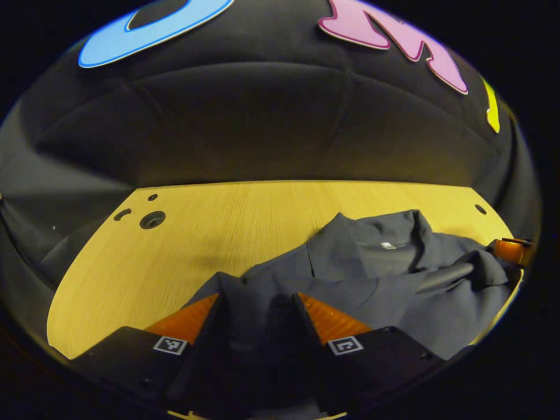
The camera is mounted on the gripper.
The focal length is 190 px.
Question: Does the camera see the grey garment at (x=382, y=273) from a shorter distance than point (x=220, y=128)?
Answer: yep

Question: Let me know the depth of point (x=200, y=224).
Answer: 28.0 cm

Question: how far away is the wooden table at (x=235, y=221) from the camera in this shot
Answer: 28.5 cm

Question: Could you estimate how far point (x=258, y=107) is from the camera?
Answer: 23.8 cm

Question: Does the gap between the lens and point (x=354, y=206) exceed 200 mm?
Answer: yep

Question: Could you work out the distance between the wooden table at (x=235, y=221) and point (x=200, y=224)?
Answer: 5.8 cm

